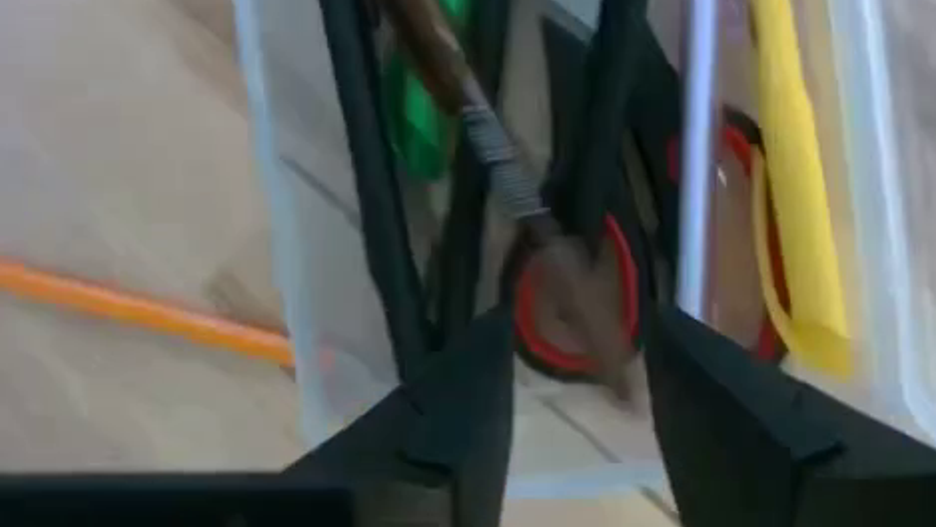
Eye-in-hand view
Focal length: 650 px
gripper move toward the green pen at (422, 124): 3.8 centimeters left, 2.4 centimeters up, 6.6 centimeters forward
